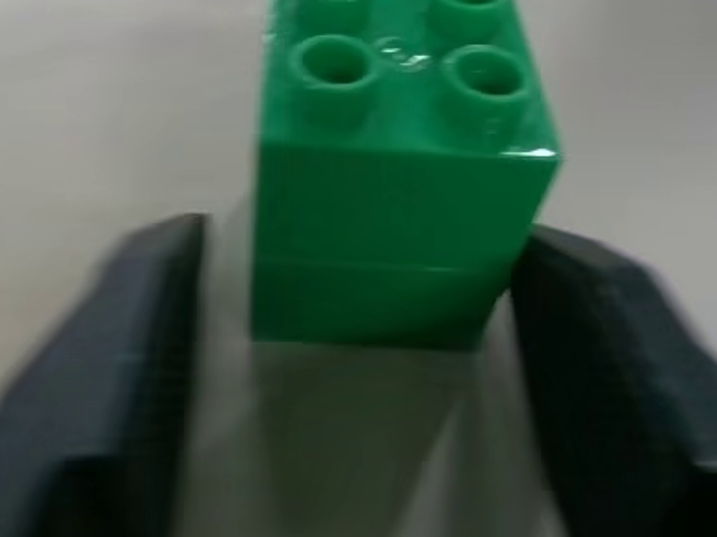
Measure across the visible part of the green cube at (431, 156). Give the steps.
True span: about 3.2 cm
Opposite edges: (258, 146), (559, 164)
Span in pixels = sqrt((559 - 258)^2 + (164 - 146)^2) = 302 px
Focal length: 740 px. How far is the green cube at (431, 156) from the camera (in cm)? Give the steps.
Distance from the camera = focal length * true span / span in pixels = 740 * 3.2 / 302 = 7.8 cm
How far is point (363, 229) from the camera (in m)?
0.09
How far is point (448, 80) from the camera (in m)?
0.08
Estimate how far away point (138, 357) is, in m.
0.07
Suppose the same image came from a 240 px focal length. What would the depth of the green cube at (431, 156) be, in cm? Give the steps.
Distance from the camera = focal length * true span / span in pixels = 240 * 3.2 / 302 = 2.5 cm
